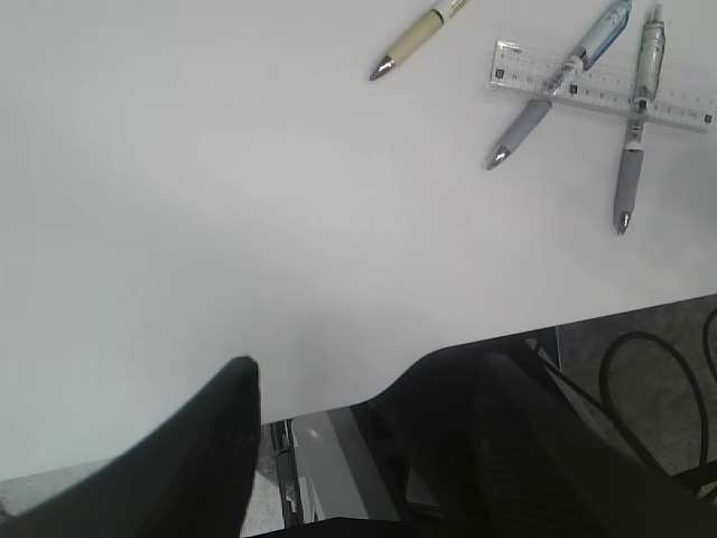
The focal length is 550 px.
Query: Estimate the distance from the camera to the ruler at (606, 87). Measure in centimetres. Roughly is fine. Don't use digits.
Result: thirty-six centimetres
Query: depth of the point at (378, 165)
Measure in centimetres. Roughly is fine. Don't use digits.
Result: thirty-four centimetres
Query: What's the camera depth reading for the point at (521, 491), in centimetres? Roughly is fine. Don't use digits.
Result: nine centimetres
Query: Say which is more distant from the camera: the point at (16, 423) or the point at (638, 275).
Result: the point at (638, 275)
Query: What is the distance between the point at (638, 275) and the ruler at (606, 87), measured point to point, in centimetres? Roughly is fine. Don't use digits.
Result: thirteen centimetres
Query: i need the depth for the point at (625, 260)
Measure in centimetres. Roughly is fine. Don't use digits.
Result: thirty-eight centimetres
